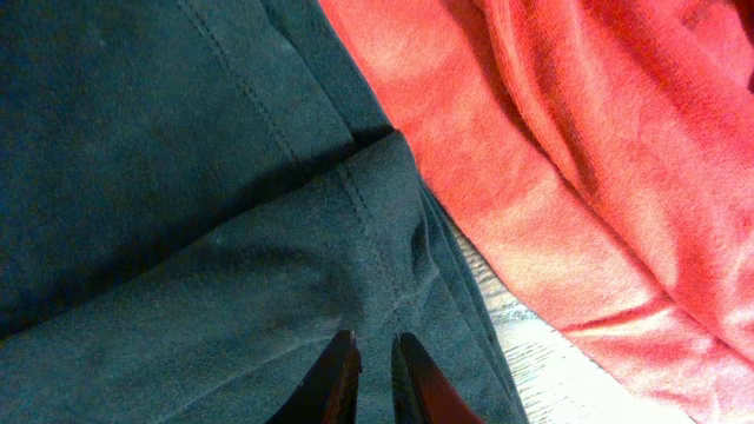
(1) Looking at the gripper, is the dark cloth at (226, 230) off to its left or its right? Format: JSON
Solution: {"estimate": "left"}
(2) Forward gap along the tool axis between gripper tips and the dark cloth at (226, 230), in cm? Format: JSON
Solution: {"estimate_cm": 3}
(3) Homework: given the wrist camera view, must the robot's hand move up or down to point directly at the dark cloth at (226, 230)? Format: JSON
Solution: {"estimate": "up"}
